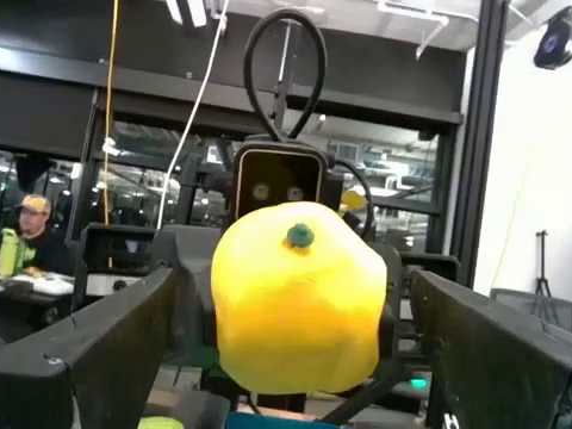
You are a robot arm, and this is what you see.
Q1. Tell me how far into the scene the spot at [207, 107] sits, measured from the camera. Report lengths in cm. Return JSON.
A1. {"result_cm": 332.3}

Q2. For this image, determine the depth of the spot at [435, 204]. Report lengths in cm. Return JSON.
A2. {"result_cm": 351.0}

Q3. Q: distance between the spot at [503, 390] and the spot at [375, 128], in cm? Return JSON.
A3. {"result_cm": 364.7}

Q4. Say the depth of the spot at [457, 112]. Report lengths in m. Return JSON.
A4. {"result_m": 3.400}

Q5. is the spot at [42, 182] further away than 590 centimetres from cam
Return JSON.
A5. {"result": false}

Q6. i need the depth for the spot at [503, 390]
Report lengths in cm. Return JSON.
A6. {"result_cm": 7.6}

